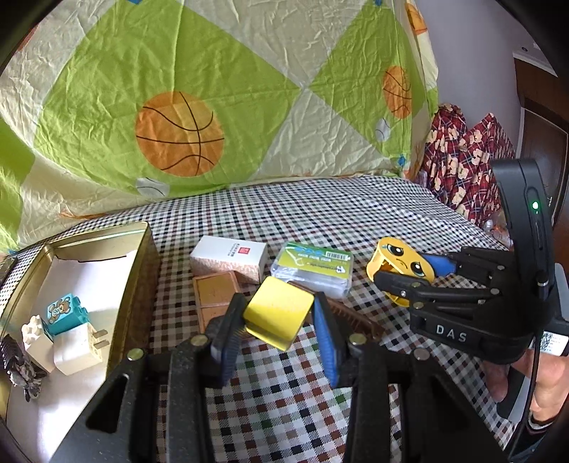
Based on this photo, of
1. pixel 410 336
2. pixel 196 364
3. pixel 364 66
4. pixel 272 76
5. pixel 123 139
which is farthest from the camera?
pixel 364 66

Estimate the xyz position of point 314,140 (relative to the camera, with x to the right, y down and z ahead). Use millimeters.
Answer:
(77, -215, 415)

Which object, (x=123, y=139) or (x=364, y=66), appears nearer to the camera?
(x=123, y=139)

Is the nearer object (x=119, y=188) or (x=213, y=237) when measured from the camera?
(x=213, y=237)

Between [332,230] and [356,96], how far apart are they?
343 millimetres

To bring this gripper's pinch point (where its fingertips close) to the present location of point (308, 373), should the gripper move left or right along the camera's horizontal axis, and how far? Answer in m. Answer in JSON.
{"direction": "right", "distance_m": 0.022}

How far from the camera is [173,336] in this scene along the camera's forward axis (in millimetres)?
159

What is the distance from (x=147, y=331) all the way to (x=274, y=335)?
0.413 ft

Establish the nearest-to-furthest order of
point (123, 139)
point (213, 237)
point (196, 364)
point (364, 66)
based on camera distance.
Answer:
point (196, 364), point (213, 237), point (123, 139), point (364, 66)

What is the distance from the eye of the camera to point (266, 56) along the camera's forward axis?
280mm

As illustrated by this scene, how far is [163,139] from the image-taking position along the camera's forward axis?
292 mm

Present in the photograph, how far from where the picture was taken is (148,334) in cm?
15.2

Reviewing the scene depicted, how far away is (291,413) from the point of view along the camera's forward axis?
11.3 cm

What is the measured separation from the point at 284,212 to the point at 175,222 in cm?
17.6

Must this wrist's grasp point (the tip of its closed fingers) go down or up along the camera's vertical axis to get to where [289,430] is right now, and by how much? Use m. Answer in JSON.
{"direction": "down", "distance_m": 0.086}

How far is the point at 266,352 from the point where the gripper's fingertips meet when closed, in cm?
5.6

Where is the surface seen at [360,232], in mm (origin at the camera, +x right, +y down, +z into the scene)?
(121, -17, 306)

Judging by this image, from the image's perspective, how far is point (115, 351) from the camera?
93 millimetres

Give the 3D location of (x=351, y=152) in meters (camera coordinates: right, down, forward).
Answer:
(0.175, -0.216, 0.466)

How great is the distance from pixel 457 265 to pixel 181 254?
29.8 centimetres

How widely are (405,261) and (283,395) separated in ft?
0.467

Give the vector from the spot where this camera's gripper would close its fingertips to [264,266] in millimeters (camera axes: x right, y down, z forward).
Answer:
(-14, -10, 101)

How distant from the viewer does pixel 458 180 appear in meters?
0.566

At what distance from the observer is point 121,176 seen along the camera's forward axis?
0.986ft

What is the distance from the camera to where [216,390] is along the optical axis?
0.407 ft

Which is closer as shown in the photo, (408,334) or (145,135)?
(408,334)

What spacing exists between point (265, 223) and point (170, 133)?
0.220 metres
